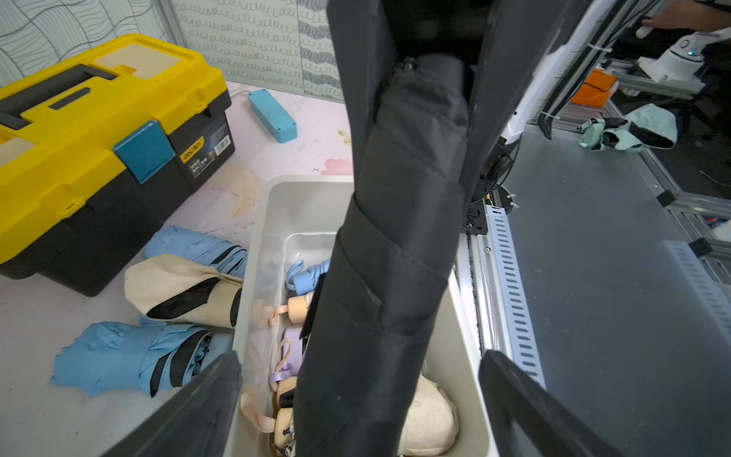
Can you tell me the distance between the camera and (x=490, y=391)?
0.307 feet

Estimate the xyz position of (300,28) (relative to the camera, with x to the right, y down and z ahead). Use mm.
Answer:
(-147, -453, 639)

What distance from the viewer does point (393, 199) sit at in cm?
8.4

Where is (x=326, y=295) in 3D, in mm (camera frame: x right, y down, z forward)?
(-13, 25, 94)

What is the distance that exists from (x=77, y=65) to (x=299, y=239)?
379 mm

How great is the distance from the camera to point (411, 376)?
3.50 inches

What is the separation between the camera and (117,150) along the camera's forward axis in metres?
0.311

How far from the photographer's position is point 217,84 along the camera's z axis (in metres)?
0.422

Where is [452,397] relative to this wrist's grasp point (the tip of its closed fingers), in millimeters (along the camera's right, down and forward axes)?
(94, 116, 165)

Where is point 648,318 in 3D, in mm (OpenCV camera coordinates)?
(476, 149, 422)

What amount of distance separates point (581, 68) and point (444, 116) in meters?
0.765

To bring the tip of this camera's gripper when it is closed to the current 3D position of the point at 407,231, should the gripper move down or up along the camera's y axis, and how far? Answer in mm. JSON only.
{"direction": "up", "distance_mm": 48}

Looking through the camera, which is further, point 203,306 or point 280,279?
point 280,279

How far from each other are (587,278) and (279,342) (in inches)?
20.65

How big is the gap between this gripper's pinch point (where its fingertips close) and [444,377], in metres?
0.235

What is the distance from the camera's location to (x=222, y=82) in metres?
0.430

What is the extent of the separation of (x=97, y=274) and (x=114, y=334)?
10.9 centimetres

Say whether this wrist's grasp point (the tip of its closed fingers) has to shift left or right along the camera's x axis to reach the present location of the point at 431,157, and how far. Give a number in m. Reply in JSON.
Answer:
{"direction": "right", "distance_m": 0.023}

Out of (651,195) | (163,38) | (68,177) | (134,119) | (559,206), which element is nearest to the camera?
(68,177)

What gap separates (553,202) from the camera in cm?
54.9

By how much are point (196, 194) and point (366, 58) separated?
490mm

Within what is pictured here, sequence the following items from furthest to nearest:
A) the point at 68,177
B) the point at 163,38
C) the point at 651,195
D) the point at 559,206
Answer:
the point at 163,38 → the point at 651,195 → the point at 559,206 → the point at 68,177

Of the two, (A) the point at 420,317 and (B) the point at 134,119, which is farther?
(B) the point at 134,119

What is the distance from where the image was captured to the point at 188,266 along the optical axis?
12.38 inches

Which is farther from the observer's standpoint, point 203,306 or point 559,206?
point 559,206

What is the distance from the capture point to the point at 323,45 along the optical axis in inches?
26.01

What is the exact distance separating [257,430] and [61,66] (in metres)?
0.500
